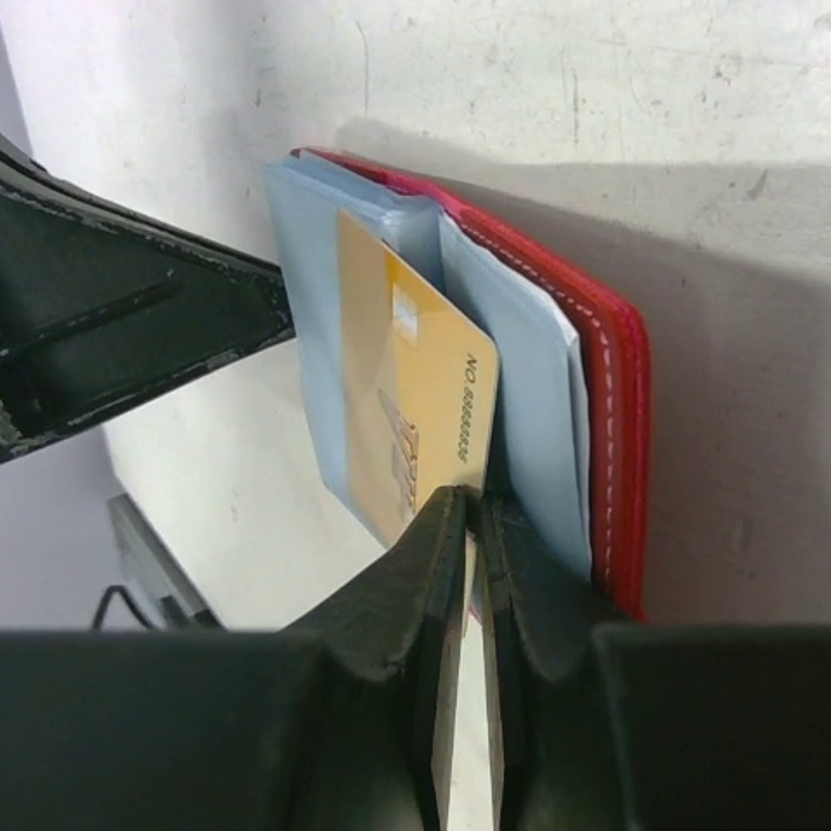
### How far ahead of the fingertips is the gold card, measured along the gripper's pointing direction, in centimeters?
2.1cm.

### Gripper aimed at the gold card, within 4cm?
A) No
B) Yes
B

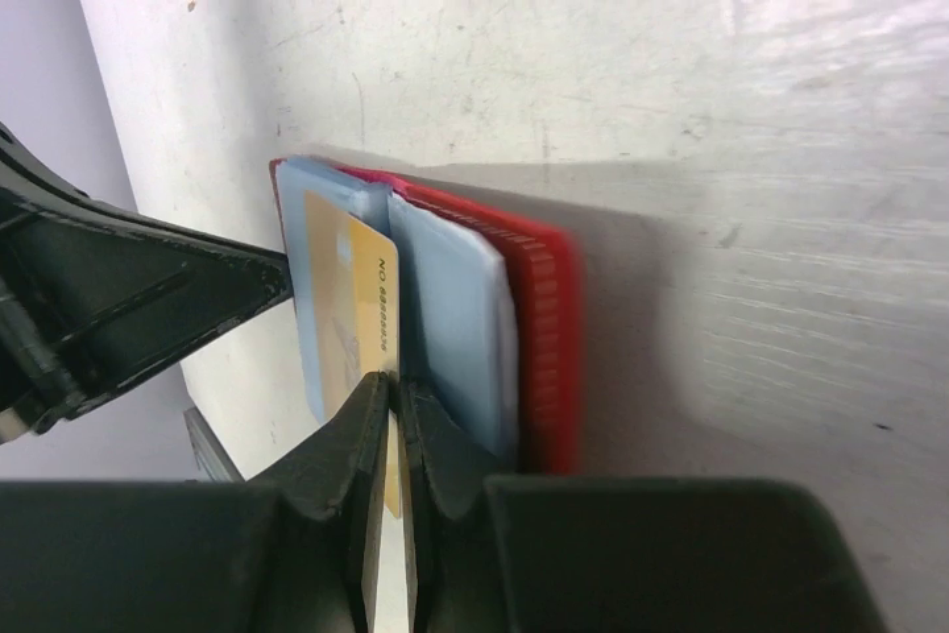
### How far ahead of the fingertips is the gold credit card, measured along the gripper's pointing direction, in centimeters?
2.0cm.

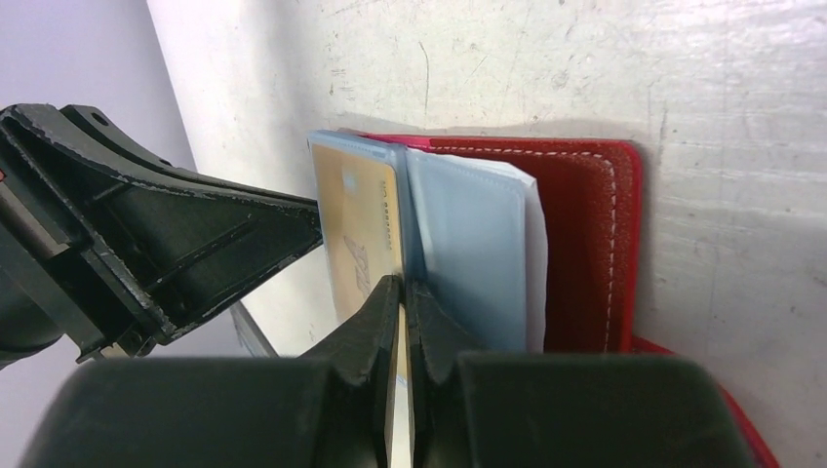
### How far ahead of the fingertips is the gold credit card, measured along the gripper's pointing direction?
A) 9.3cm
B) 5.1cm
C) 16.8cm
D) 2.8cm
D

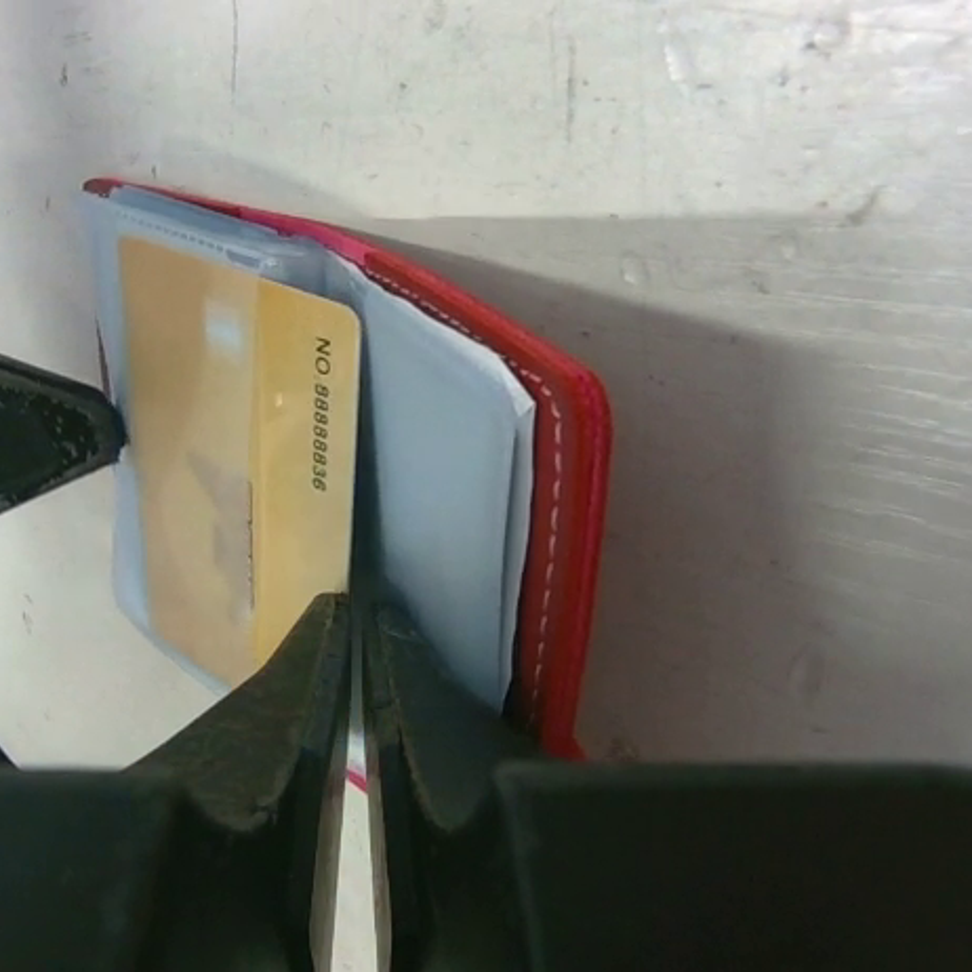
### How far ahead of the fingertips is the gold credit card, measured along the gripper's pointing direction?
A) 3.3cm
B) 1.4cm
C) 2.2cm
A

